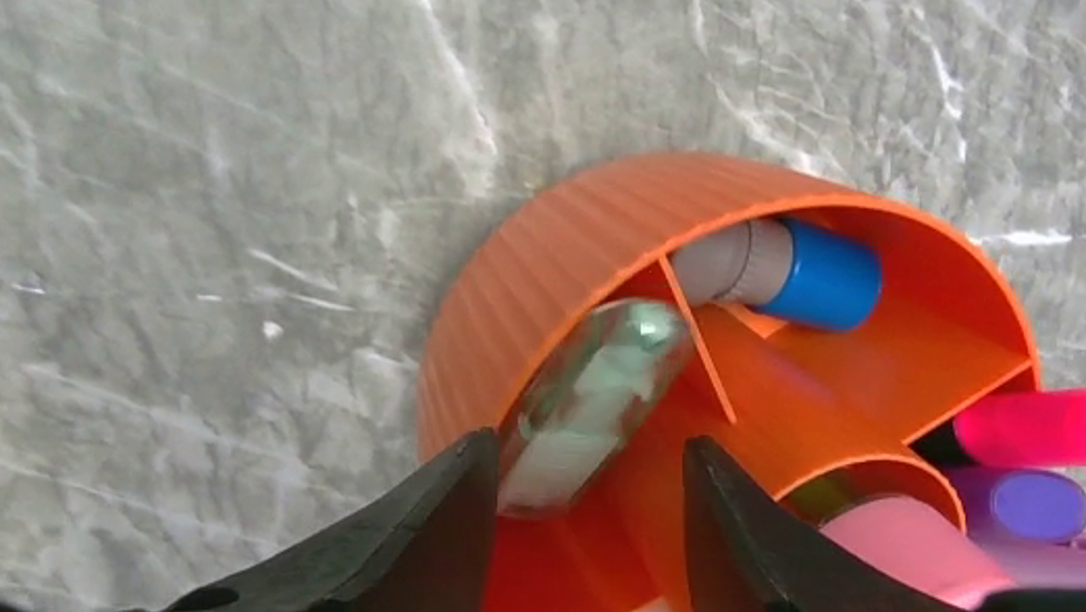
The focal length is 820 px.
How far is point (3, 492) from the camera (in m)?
0.220
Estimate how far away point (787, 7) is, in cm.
24.2
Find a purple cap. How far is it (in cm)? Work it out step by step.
Pixel: (1030, 504)
Edge pixels: (1016, 536), (1019, 471)
Apparent size = sqrt((1019 - 1016)^2 + (536 - 471)^2) = 65 px
Physical size: about 1.4 cm
Depth = focal length * physical size / apparent size = 820 * 1.4 / 65 = 17.7 cm
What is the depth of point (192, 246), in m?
0.213
